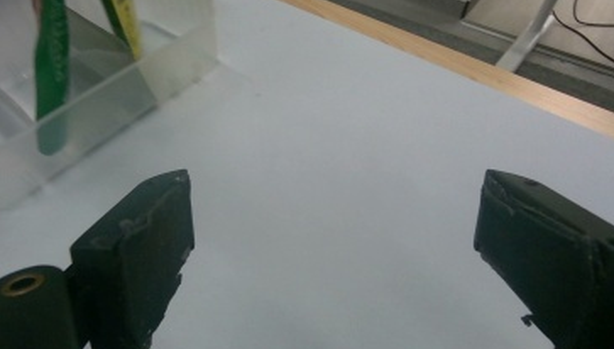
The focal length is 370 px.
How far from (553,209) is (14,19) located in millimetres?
391

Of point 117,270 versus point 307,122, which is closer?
point 117,270

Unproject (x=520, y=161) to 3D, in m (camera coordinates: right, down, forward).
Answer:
(0.154, -0.009, 0.266)

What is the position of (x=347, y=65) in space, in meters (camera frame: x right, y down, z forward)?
(0.037, -0.100, 0.334)

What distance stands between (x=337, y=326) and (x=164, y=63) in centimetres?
22.3

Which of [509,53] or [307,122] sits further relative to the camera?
[509,53]

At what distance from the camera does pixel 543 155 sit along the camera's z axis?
270 millimetres

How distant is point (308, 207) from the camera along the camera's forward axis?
0.24 m

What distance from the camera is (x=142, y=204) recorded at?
0.08 metres

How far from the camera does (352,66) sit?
0.33 meters

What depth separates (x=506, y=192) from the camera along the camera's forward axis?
0.08 meters

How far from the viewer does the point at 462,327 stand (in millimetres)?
198

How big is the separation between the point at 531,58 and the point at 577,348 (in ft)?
5.33

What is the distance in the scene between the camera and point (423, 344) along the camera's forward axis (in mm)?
194

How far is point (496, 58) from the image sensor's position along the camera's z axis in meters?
1.41

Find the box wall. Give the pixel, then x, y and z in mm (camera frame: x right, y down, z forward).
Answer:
(164, 68), at (-110, -82, 282)

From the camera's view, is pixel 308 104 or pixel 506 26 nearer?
pixel 308 104

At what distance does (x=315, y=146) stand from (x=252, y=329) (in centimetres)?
13.5
